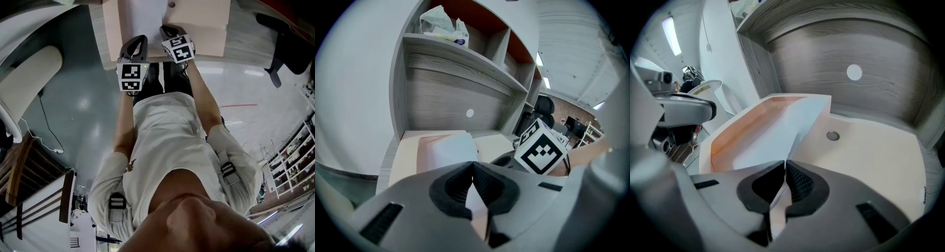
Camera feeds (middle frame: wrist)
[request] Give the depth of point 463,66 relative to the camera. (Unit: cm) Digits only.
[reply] 26.1
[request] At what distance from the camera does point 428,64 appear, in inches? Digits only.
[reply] 7.9
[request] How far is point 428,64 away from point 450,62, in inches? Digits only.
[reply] 3.3
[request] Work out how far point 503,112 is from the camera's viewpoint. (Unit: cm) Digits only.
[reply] 56.0
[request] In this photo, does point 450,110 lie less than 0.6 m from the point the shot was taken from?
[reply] yes
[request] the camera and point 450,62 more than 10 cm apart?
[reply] yes
